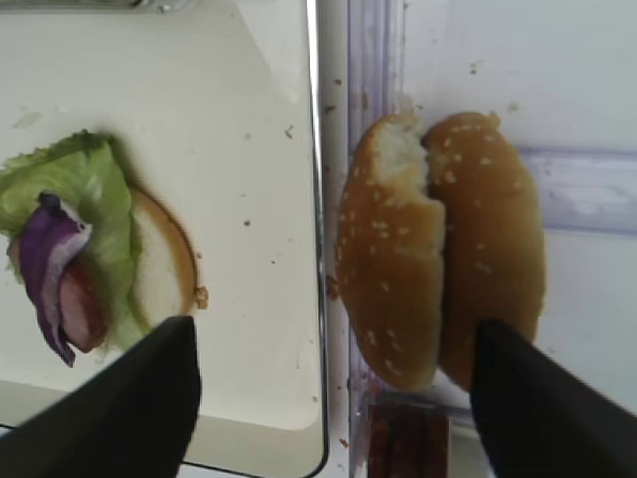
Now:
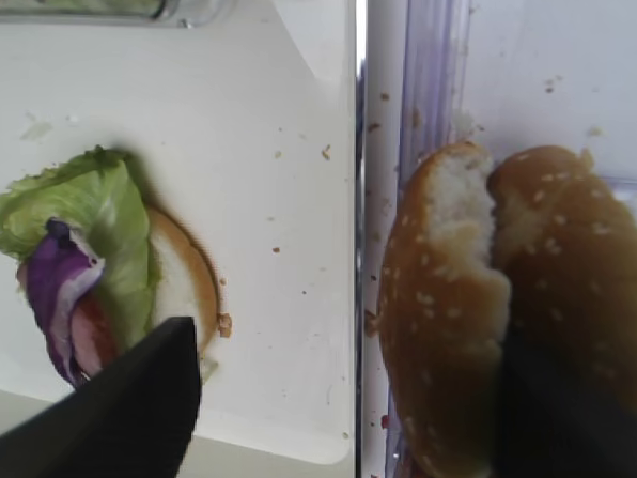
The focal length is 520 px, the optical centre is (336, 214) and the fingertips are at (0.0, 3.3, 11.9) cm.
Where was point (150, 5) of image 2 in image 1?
out of view
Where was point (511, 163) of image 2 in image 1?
[437, 122]
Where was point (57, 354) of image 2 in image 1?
[46, 321]
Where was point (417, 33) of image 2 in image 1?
[361, 26]
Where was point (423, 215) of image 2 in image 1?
[372, 164]
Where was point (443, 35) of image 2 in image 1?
[383, 27]
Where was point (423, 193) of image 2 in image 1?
[370, 148]
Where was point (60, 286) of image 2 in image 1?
[51, 250]
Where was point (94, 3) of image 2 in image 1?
out of view
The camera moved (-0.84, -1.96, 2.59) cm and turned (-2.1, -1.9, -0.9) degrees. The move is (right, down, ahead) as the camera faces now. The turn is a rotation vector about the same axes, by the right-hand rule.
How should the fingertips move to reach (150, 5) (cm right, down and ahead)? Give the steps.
Match in image 1: out of view, so can't triangulate
Depth by eye ≈ 15.4 cm
Right of the camera = (x - centre x) * depth / focal length = (150 - 336) * 15.4 / 520 = -5.5 cm
Down from the camera = (y - centre y) * depth / focal length = (5 - 214) * 15.4 / 520 = -6.2 cm
Offset = (right, down, depth) - fingertips = (-5.5, -6.2, 15.4) - (0.0, 3.3, 11.9) = (-5.5, -9.5, 3.5) cm
If I closed now, would that point be between the fingertips? no
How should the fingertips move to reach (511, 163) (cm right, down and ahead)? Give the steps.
Match in image 1: (437, 122)
Lens distortion: small
With the camera's turn undone = (437, 122) rotated by (2.1, 1.9, 0.9) degrees = (457, 103)
Parallax in y = 103 - 163 = -60 px
Pixels from centre = 103 - 214 = -111 px
Depth = (focal length * move down - pixels from centre * move ahead) / parallax = (520 * (-1.96) - (-111) * 2.59) / (-60) = (-1019.2 - (-287.49)) / (-60) = -731.71 / (-60) = 12.2 cm
Right of the camera = (x - centre x) * depth / focal length = (511 - 336) * 12.2 / 520 = 4.1 cm
Down from the camera = (y - centre y) * depth / focal length = (163 - 214) * 12.2 / 520 = -1.2 cm
Offset = (right, down, depth) - fingertips = (4.1, -1.2, 12.2) - (0.0, 3.3, 11.9) = (4.1, -4.5, 0.3) cm
If I closed now, would that point be between the fingertips? no
